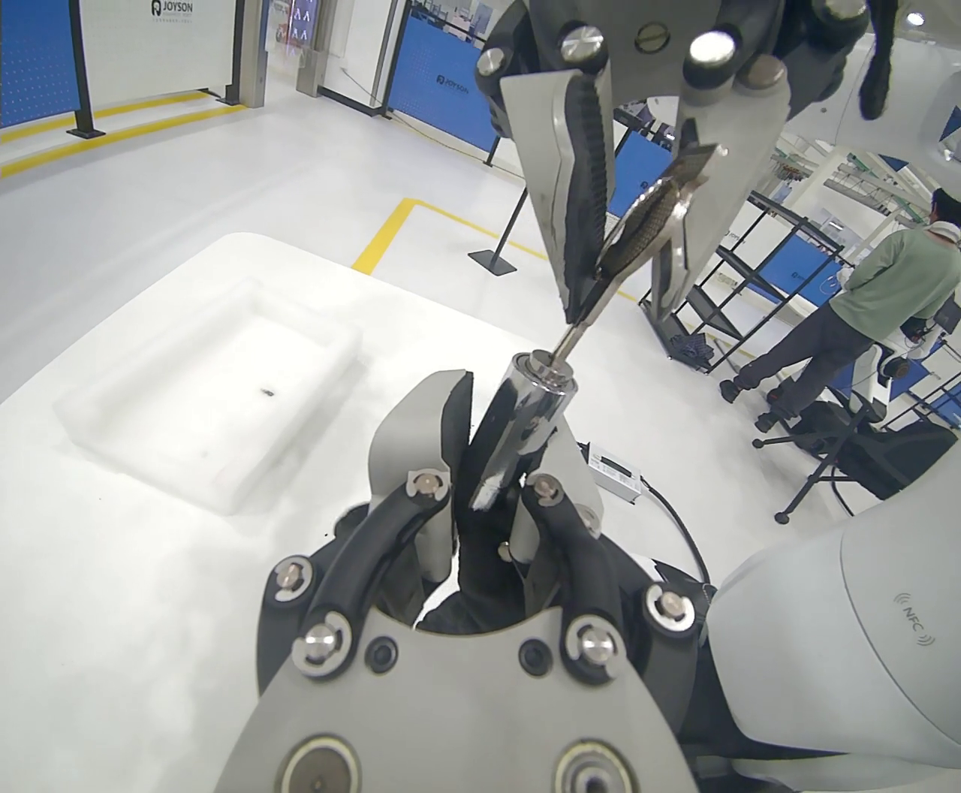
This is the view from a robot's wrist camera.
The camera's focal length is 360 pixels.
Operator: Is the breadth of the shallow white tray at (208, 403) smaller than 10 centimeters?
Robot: no
